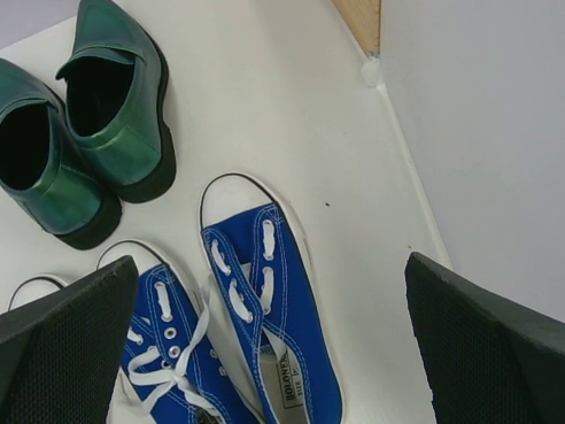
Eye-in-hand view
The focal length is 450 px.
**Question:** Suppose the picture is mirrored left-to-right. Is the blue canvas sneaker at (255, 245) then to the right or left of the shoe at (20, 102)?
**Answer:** Left

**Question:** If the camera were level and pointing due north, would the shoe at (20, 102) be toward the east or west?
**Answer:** West

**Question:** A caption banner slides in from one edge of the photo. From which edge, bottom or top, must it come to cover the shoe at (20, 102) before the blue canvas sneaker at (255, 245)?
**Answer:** Top

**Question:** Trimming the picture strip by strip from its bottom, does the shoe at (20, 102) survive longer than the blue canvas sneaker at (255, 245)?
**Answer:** Yes

